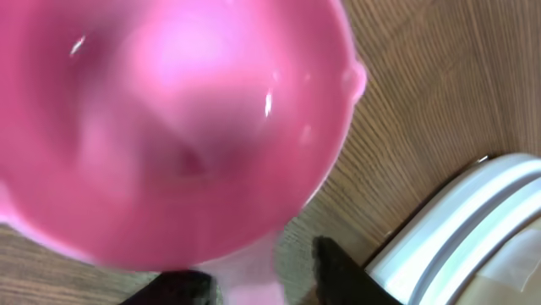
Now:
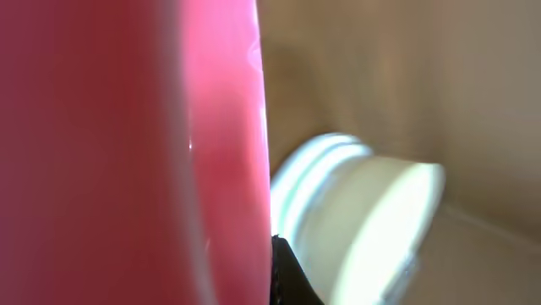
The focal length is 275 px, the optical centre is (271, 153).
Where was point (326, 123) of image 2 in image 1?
[499, 139]
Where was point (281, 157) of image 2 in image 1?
[427, 187]
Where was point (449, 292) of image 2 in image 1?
out of view
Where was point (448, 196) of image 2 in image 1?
out of view
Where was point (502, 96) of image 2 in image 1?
out of view
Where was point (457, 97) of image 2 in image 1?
out of view
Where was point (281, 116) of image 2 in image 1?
[441, 127]
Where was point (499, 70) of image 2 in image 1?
out of view
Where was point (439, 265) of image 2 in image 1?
out of view
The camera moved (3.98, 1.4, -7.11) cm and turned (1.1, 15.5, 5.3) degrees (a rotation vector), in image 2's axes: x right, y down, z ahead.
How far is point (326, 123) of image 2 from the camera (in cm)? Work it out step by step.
Match in image 1: (499, 139)
Lens distortion: small
With the camera's turn undone = (499, 139) rotated by (-1.1, -15.5, -5.3) degrees = (393, 131)
Disparity in x = 393 − 326 = 67 px
Pixels from centre = 393 − 271 = 122 px
Depth = (focal length × move right − pixels from centre × move ahead) ÷ disparity = (275 × 3.98 − 122 × (-7.11)) ÷ 67 = (1094.5 − (-867.42)) ÷ 67 = 1961.92 ÷ 67 = 29.3 cm
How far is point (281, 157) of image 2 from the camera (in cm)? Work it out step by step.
Match in image 1: (427, 187)
Lens distortion: small
With the camera's turn undone = (427, 187) rotated by (-1.1, -15.5, -5.3) degrees = (343, 179)
Disparity in x = 343 − 281 = 62 px
Pixels from centre = 343 − 271 = 72 px
Depth = (focal length × move right − pixels from centre × move ahead) ÷ disparity = (275 × 3.98 − 72 × (-7.11)) ÷ 62 = (1094.5 − (-511.92)) ÷ 62 = 1606.42 ÷ 62 = 25.9 cm
